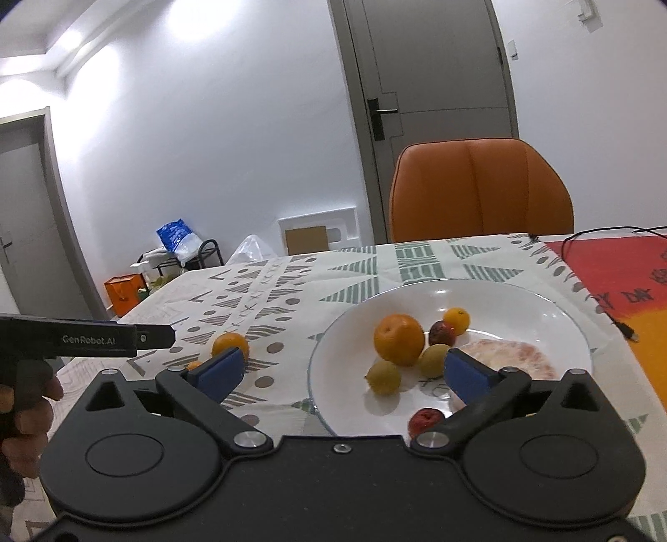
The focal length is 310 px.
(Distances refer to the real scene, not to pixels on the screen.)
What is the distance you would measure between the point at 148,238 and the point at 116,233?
1.291 ft

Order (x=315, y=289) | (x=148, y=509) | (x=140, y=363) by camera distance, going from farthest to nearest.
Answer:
(x=315, y=289)
(x=140, y=363)
(x=148, y=509)

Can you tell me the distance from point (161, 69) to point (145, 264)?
135.3 centimetres

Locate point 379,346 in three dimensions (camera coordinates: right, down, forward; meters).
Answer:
(0.030, 0.056, 0.241)

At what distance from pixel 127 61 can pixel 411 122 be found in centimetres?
207.5

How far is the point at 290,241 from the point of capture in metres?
1.792

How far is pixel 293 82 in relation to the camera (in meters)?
1.458

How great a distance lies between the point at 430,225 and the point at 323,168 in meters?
1.124

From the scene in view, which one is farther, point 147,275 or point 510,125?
point 147,275

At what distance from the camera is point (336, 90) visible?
1.452 meters

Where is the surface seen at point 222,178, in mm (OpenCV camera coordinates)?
(-740, -596, 1752)

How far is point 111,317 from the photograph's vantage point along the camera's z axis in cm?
226.2

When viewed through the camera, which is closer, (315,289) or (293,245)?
(315,289)

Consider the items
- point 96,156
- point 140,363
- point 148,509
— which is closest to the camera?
point 148,509

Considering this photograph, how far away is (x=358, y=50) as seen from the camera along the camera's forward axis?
1.336 metres

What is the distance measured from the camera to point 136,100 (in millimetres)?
1571

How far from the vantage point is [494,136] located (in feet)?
4.640

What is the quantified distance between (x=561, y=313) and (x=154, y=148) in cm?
228.8

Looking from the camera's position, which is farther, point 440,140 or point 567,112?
point 440,140

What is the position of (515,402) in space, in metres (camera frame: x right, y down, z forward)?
(0.049, 0.036, 0.072)

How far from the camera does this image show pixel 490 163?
2.246 feet

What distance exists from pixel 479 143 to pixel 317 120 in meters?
1.081

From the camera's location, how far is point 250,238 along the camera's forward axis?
1.720 metres
